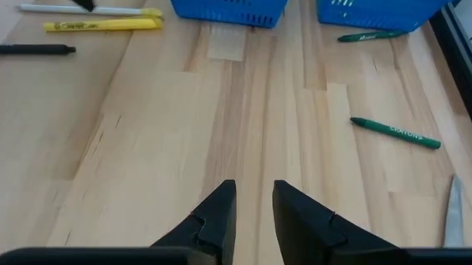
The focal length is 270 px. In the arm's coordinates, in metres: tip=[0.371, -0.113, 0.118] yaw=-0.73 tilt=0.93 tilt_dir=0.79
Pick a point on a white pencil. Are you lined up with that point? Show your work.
White pencil: at (26, 7)
Where the gripper would land if lowered straight down: (233, 250)
Error right in the image ~ -0.258 m
Error up in the image ~ 0.275 m
Image right, in the arm's axes = (cos(yaw), sin(yaw)) = (cos(-0.73), sin(-0.73)) = (0.745, -0.667)
Image up, in the arm's axes = (-sin(yaw), cos(yaw)) = (0.667, 0.745)
Move = error right * image right + error up * image up = -0.258 * (0.745, -0.667) + 0.275 * (0.667, 0.745) = (-0.009, 0.377) m
Goal = tip + move = (0.371, -0.113) + (-0.009, 0.377) = (0.362, 0.264) m
Distance to move = sqrt((-0.009)**2 + 0.377**2) = 0.377 m
Lined up (within 0.02 m)? 0.377 >= 0.02, so no
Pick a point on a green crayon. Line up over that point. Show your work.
Green crayon: at (394, 132)
Where the gripper would land if lowered straight down: (233, 250)
Error right in the image ~ 0.160 m
Error up in the image ~ 0.112 m
Image right, in the arm's axes = (cos(yaw), sin(yaw)) = (cos(-0.73), sin(-0.73)) = (0.745, -0.667)
Image up, in the arm's axes = (-sin(yaw), cos(yaw)) = (0.667, 0.745)
Move = error right * image right + error up * image up = 0.160 * (0.745, -0.667) + 0.112 * (0.667, 0.745) = (0.194, -0.023) m
Goal = tip + move = (0.371, -0.113) + (0.194, -0.023) = (0.565, -0.136) m
Distance to move = sqrt(0.194**2 + (-0.023)**2) = 0.195 m
Already lined up (within 0.02 m)? 0.195 >= 0.02, so no
